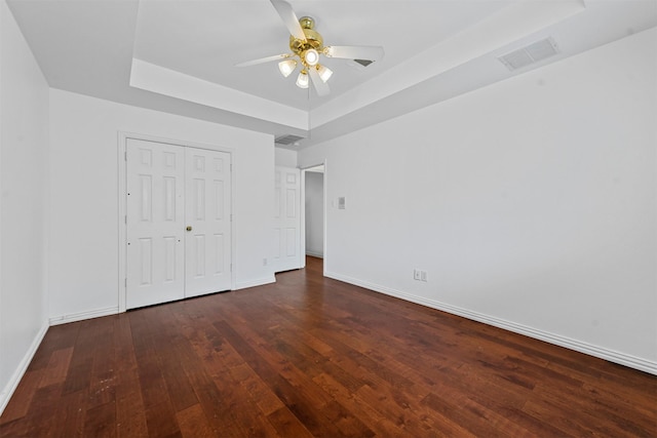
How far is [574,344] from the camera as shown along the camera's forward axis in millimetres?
2393

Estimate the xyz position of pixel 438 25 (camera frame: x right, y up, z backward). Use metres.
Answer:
(0.94, 1.65, -2.37)

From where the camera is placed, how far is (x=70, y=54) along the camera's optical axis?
7.71 ft

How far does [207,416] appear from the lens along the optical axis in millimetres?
1629

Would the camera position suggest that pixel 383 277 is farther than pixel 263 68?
Yes

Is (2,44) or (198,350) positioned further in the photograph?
(198,350)

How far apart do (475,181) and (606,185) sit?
102cm

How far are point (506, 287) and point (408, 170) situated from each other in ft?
5.83

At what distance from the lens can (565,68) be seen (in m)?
2.42

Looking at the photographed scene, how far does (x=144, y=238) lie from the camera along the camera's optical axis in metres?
3.48

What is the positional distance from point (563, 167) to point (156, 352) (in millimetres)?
3867

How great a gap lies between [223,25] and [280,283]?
3.52 m

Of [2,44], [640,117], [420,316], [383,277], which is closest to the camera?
[2,44]

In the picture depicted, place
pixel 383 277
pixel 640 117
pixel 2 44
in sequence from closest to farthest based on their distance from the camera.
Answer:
pixel 2 44 < pixel 640 117 < pixel 383 277

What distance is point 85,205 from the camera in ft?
10.2

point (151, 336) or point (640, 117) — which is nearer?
point (640, 117)

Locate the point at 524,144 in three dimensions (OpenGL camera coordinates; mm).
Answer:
(1875, 718, -2672)

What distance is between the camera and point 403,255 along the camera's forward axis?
3.80 meters

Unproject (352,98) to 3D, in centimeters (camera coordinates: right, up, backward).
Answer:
(31, 154, -358)

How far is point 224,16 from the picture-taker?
2260 mm

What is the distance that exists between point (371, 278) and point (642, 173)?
9.94 ft

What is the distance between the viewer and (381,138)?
4.07 metres

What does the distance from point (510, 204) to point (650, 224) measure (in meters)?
0.93
